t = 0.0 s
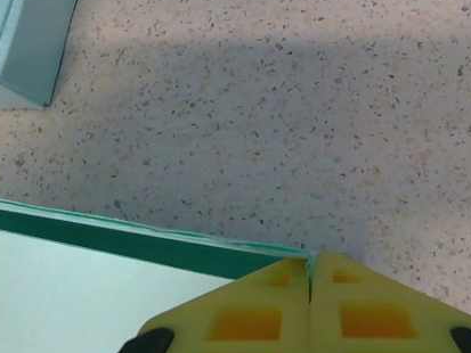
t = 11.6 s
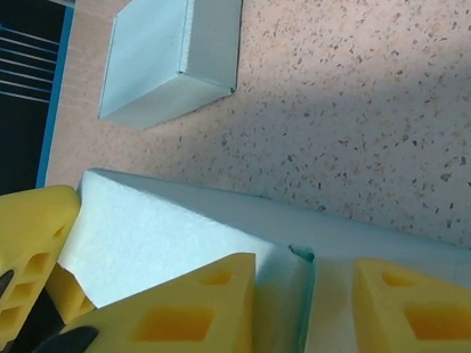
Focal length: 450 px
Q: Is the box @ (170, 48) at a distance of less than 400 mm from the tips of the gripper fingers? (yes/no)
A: Yes.
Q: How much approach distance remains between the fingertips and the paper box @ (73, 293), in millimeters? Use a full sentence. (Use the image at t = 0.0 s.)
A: Depth-wise, along the approach, the paper box @ (73, 293) lies in front of the fingers by 20 mm.
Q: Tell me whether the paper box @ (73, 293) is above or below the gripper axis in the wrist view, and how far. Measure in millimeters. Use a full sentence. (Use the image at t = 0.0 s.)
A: From the hand camera's perspective, the paper box @ (73, 293) is offset from the gripper centerline by 27 mm down.
